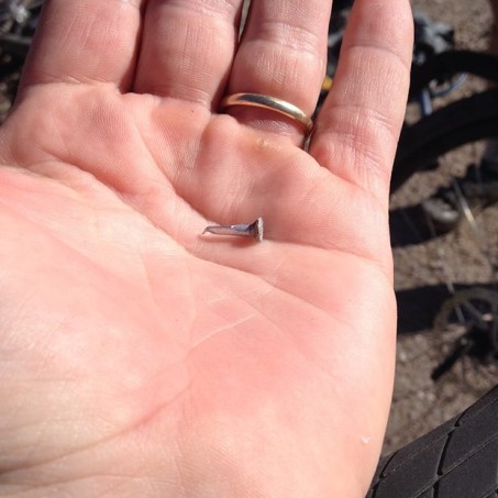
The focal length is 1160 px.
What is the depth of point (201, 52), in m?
0.286
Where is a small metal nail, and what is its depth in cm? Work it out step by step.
Location: (239, 230)
Endpoints: (203, 230), (263, 230)
Apparent size = 263 - 203 = 60 px
Actual size ~ 1.3 cm
Distance = focal length * actual size / apparent size = 1160 * 1.3 / 60 = 25.1 cm
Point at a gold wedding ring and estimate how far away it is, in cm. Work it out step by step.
Location: (269, 106)
Endpoints: (224, 97), (311, 119)
Apparent size = sqrt((311 - 224)**2 + (119 - 97)**2) = 90 px
Actual size ~ 2.2 cm
Distance = focal length * actual size / apparent size = 1160 * 2.2 / 90 = 28.4 cm
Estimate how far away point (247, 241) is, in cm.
26.1
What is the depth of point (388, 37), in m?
0.282
